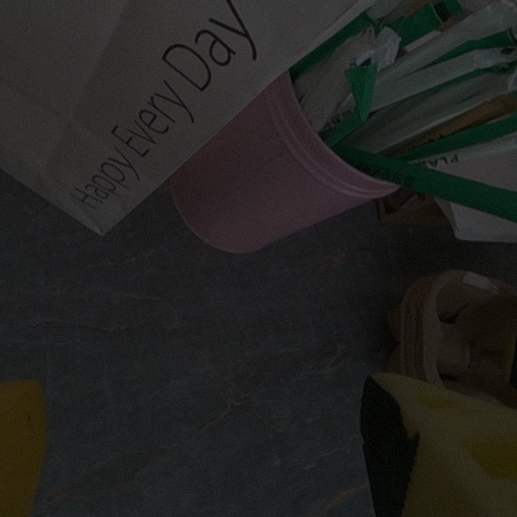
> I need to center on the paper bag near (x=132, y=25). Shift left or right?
Left.
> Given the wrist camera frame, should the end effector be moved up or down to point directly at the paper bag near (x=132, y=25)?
Up.
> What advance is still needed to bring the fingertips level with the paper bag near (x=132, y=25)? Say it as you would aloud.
Thirteen centimetres.
